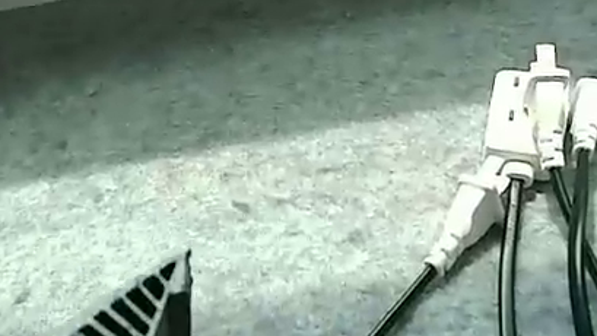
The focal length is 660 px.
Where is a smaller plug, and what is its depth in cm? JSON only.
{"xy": [476, 209], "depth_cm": 24.9}
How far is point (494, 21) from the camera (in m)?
0.33
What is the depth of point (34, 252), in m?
0.28
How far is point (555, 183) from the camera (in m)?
0.25
